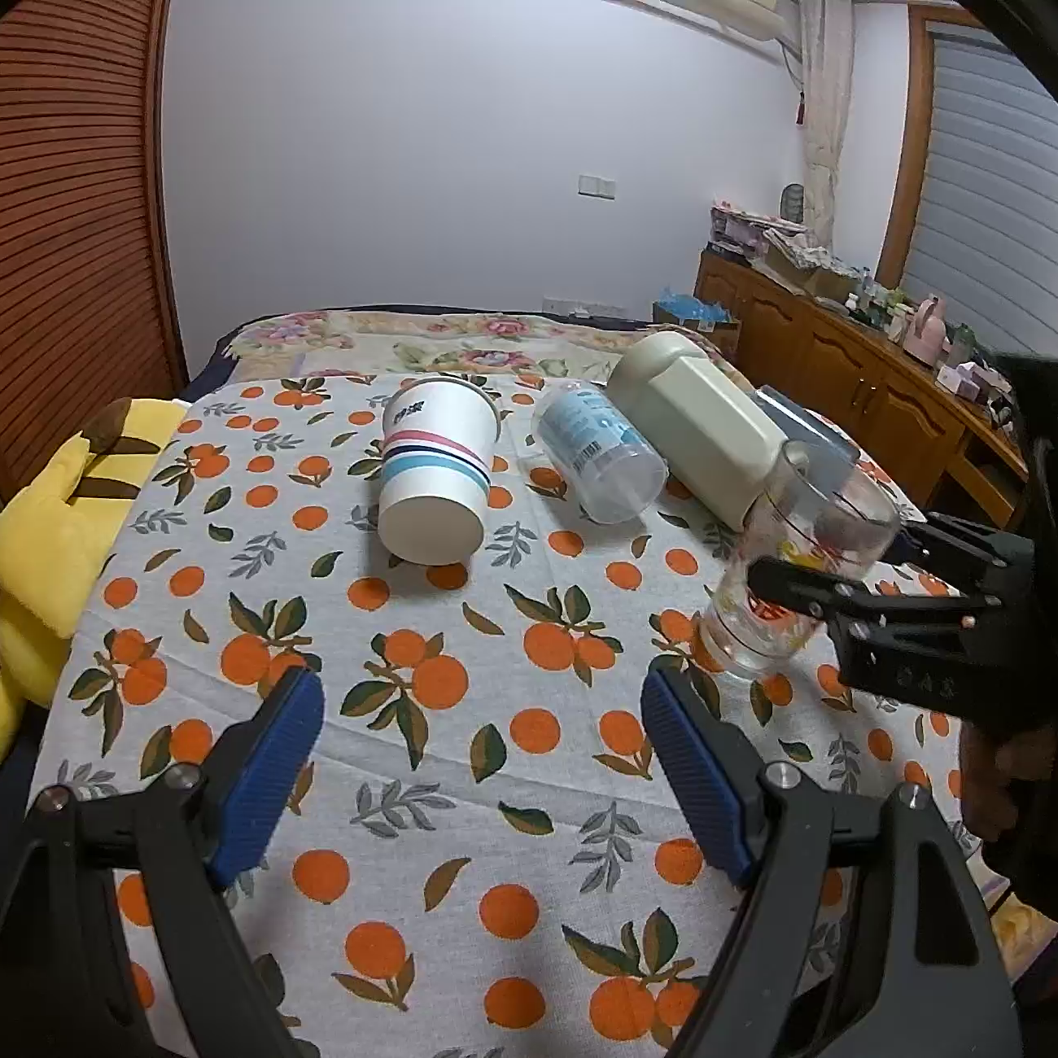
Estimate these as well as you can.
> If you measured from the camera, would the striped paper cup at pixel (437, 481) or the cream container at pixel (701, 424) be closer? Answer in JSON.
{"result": "striped paper cup"}
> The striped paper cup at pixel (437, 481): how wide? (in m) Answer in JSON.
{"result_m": 0.05}
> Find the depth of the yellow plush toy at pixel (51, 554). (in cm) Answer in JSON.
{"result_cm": 31}
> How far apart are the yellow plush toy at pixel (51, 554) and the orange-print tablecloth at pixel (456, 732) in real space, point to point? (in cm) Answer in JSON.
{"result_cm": 38}
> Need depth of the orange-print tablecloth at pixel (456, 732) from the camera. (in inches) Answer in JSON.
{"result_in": 7}
